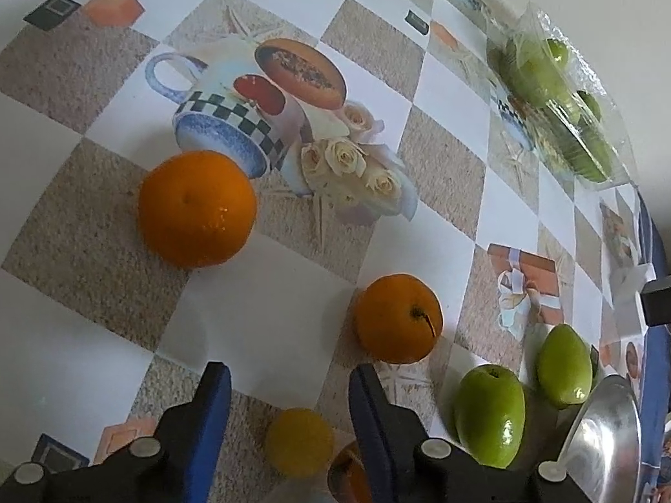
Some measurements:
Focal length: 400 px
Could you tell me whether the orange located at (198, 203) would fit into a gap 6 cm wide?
Yes.
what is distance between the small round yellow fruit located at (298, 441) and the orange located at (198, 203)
Looks like 9 cm.
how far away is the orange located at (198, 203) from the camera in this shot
Estimated at 12 cm.
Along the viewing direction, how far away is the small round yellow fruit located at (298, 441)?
Depth: 13 cm.
